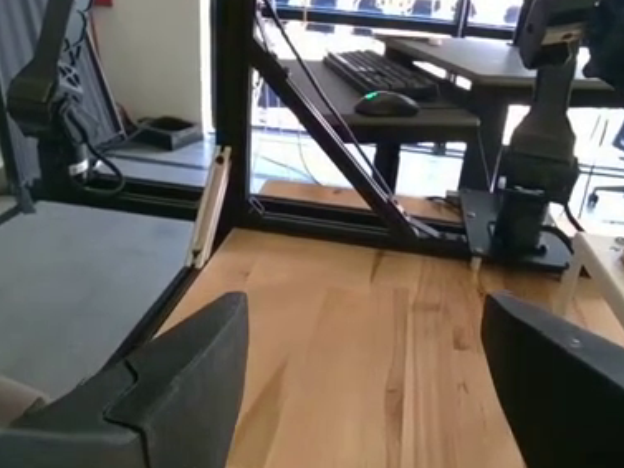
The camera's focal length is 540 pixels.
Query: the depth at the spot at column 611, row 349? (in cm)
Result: Approximately 7.7 centimetres
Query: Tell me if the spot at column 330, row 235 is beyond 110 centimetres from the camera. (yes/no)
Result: No
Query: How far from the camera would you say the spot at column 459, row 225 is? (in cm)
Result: Approximately 71.6 centimetres
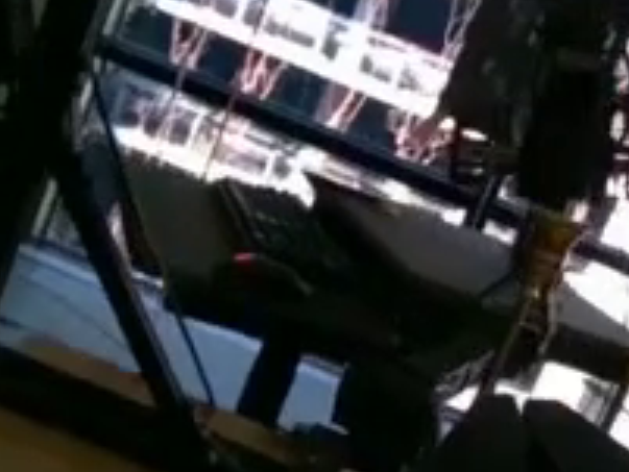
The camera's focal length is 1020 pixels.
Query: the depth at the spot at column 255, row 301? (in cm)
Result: Approximately 126.4 centimetres
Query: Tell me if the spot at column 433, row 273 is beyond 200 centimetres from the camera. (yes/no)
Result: No
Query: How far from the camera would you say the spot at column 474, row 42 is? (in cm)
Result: Approximately 178.2 centimetres
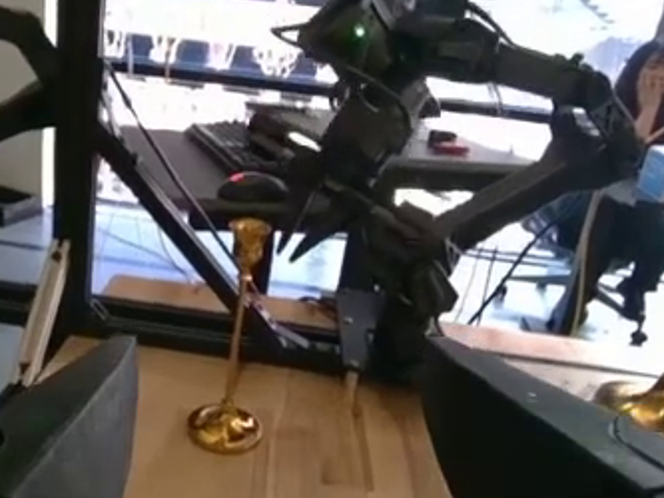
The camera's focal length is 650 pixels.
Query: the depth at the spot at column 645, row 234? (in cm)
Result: Approximately 278.2 centimetres
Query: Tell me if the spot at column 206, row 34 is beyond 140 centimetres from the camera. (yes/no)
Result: Yes
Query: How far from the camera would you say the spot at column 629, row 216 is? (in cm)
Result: Approximately 266.9 centimetres
